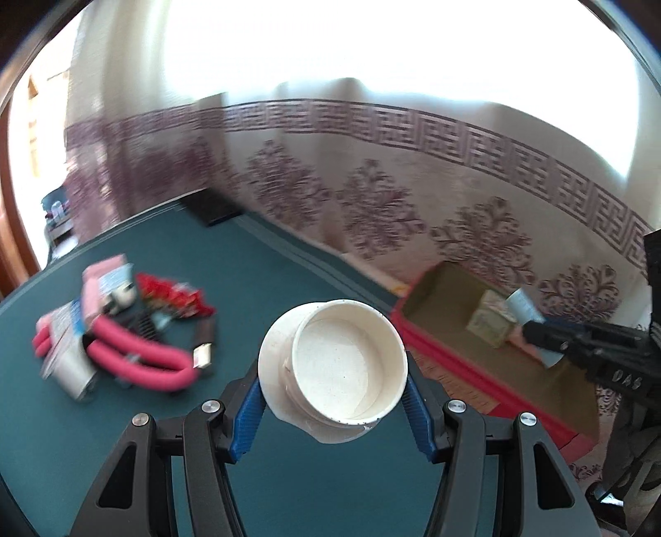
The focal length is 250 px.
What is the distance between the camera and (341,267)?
34.6 centimetres

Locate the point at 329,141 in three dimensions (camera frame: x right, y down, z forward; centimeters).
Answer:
(-0.7, -20.0, 29.9)

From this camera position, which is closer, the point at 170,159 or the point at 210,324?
the point at 210,324

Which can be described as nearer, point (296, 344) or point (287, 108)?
point (296, 344)

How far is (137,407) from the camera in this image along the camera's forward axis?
0.540 ft

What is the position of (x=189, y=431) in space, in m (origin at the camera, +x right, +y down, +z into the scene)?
(-0.045, 0.044, 0.061)

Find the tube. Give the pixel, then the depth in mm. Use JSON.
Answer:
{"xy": [525, 305], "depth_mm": 154}

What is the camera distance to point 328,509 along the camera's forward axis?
5.31 inches

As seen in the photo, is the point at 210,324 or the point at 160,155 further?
the point at 160,155

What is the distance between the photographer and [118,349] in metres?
0.163

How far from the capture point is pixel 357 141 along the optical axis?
0.273 metres

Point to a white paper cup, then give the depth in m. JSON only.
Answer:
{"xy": [334, 364], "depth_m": 0.096}

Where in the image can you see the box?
(446,343)

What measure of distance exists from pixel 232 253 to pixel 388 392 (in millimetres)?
321

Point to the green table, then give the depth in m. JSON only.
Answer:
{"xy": [269, 269], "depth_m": 0.332}

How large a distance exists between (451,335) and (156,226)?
518mm

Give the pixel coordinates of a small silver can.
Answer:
(76, 378)

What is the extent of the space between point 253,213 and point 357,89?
0.961 ft

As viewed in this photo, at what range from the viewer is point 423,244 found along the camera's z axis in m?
0.315

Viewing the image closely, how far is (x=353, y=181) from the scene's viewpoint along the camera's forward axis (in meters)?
0.311

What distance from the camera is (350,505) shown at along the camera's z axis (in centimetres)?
13.9

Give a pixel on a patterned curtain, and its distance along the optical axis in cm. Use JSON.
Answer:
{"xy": [372, 198], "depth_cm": 30.6}

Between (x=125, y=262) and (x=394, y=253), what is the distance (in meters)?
0.397
